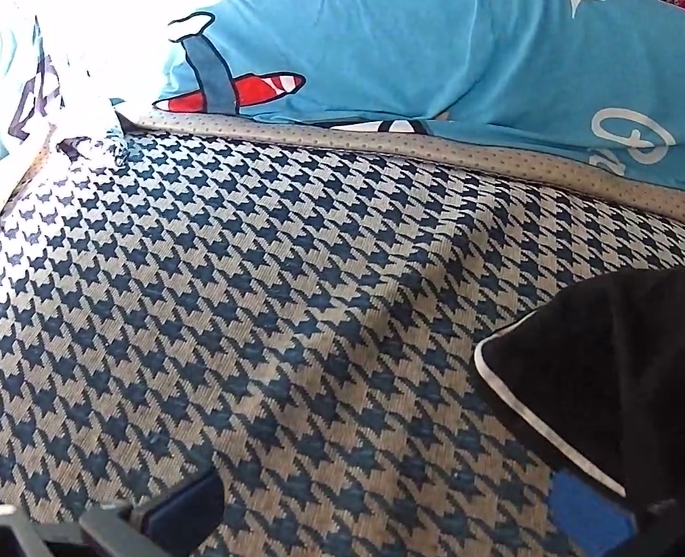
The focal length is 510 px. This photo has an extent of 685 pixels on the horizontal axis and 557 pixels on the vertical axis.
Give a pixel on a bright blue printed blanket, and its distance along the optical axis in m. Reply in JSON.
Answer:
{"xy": [445, 38], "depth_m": 0.380}

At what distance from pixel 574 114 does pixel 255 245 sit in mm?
282

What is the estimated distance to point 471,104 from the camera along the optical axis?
40.1 centimetres

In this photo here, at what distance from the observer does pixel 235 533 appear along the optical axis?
191mm

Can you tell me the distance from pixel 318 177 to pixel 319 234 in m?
0.064

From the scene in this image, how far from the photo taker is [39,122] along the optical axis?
423 mm

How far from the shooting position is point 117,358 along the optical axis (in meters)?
0.252

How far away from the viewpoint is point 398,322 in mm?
272

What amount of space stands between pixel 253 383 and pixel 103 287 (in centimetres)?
12.0

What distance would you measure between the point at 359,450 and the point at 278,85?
1.092 ft

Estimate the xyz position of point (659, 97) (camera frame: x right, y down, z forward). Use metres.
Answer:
(0.262, -0.166, 0.352)

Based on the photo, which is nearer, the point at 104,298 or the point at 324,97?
the point at 104,298

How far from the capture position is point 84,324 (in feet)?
0.873

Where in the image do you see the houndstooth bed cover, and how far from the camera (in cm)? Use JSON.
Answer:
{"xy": [242, 329], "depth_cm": 27.1}

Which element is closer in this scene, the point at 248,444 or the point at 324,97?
the point at 248,444

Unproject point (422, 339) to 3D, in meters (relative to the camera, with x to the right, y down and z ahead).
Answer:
(0.043, 0.033, 0.268)

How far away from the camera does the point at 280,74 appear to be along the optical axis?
424mm

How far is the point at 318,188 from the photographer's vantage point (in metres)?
0.360

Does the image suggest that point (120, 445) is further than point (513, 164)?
No
